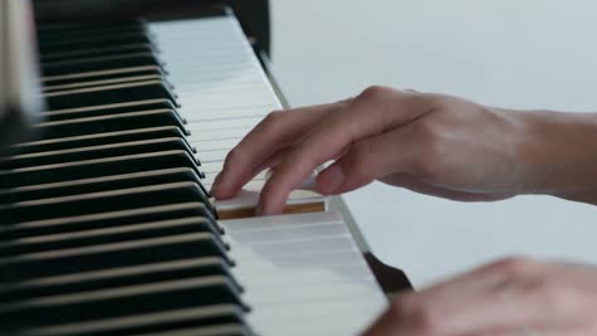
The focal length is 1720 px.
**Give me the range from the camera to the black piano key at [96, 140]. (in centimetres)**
81.4 cm.

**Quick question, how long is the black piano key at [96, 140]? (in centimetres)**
8.5 cm.

